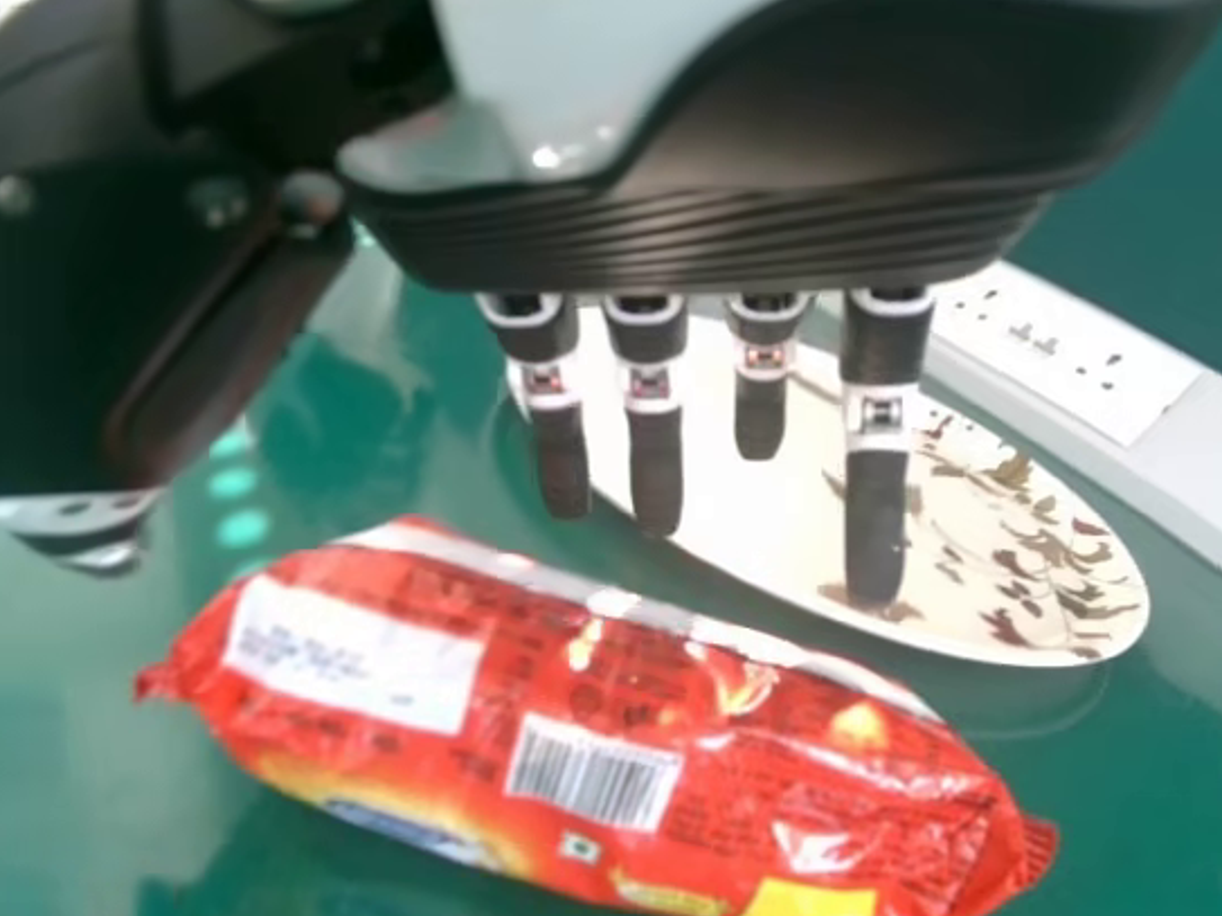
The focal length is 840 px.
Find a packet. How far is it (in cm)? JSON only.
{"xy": [597, 750], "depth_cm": 12.7}
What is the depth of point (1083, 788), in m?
0.232
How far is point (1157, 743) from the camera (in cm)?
26.6
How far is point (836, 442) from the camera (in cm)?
40.4
